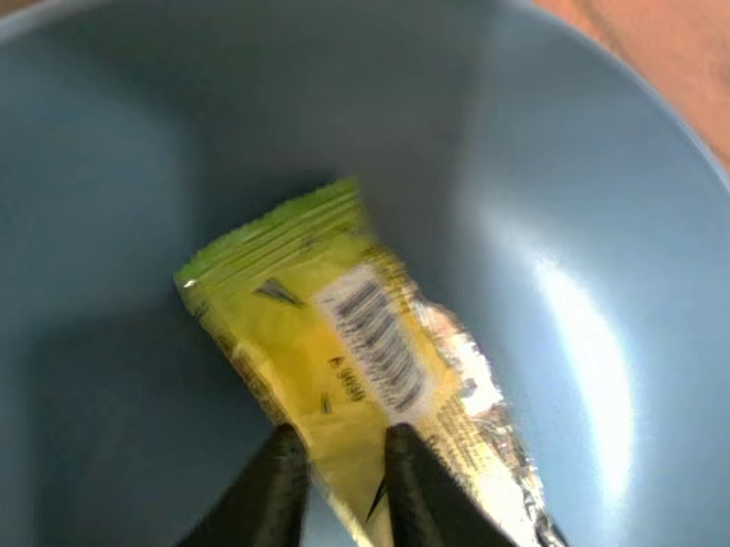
<question>Work out whether the point at (5, 341) or the point at (668, 430) is the more distant one.
a) the point at (668, 430)
b) the point at (5, 341)</question>
<answer>a</answer>
<question>Quick check: how far is the point at (668, 430) from the point at (181, 509)?
a) 2.8 cm
b) 12.4 cm
c) 5.9 cm</question>
<answer>b</answer>
<question>camera to the point at (336, 108) distance pls
a) 6.4 cm
b) 11.3 cm</question>
<answer>b</answer>
<question>the depth at the point at (163, 143)?
a) 10.0 cm
b) 2.2 cm
c) 4.7 cm</question>
<answer>a</answer>
<question>Tell me the distance from the viewpoint to the point at (181, 509).
a) 20.4 cm
b) 10.2 cm</question>
<answer>b</answer>
